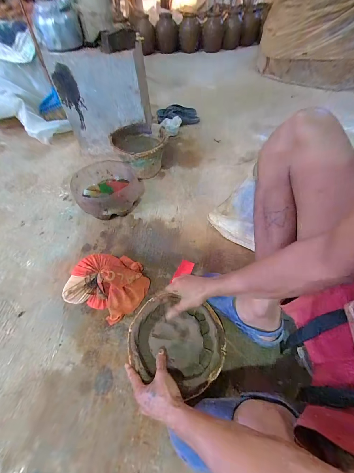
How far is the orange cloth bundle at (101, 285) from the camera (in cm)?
62.1
